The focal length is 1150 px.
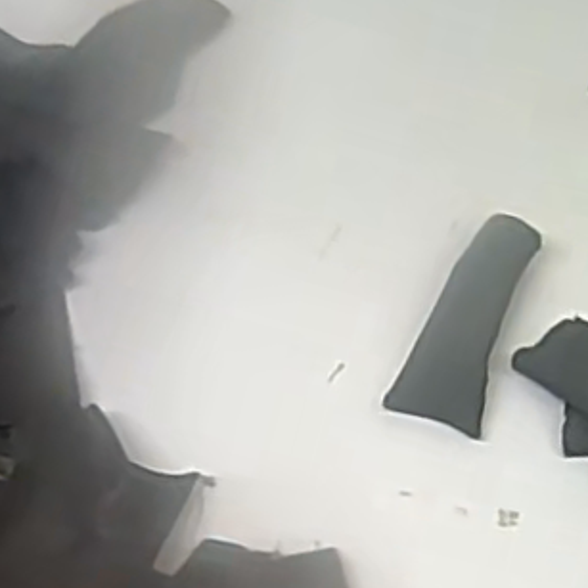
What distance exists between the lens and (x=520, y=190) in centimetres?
58.3

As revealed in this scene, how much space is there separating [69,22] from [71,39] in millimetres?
13

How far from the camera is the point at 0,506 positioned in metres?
0.449

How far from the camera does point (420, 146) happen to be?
608 millimetres

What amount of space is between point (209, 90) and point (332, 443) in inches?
8.72

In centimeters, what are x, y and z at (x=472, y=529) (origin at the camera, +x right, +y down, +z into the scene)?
(7.4, 9.8, 46.6)

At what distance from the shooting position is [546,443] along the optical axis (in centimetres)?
48.2

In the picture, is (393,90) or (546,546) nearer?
(546,546)

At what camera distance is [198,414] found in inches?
19.94

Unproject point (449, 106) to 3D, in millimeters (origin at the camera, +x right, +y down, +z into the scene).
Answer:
(85, -102, 628)

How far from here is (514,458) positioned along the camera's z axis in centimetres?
48.1

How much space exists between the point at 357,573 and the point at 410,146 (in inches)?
9.61

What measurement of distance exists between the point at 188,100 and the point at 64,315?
14.5 centimetres

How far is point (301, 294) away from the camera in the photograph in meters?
0.547

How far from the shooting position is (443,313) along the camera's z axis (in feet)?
1.683

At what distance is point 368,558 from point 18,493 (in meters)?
0.140

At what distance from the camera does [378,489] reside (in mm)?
481

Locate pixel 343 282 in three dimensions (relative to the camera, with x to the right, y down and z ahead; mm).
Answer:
(24, -5, 550)

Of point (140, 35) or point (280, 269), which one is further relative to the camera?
point (140, 35)

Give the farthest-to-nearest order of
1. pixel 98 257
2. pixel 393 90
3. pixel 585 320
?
pixel 393 90 → pixel 98 257 → pixel 585 320

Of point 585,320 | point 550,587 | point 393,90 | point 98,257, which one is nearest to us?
point 550,587

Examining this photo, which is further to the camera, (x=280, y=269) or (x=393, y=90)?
(x=393, y=90)
